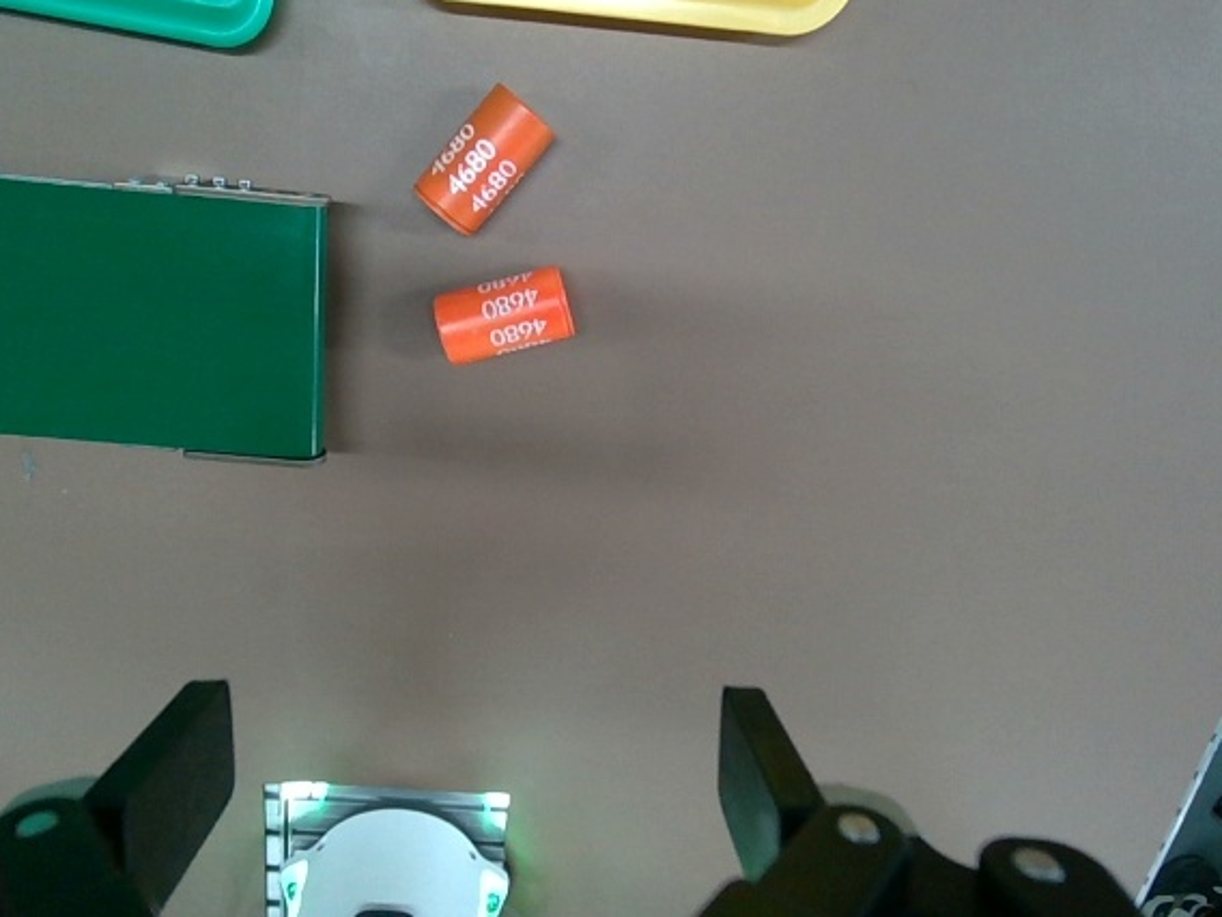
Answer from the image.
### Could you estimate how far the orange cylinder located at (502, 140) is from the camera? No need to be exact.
48 cm.

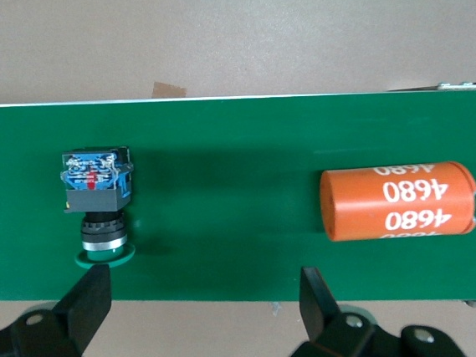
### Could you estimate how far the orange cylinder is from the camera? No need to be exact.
19 cm.

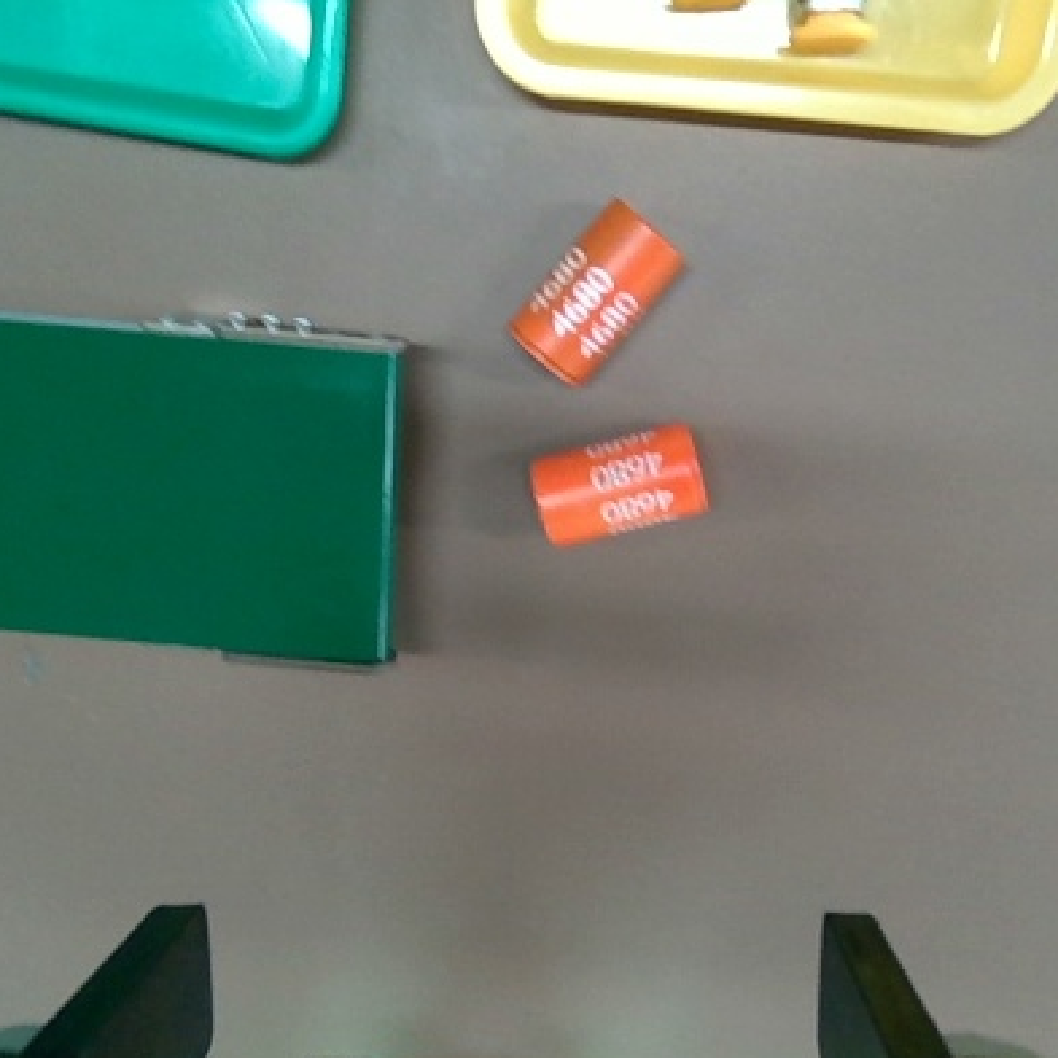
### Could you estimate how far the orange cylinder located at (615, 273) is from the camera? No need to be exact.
48 cm.

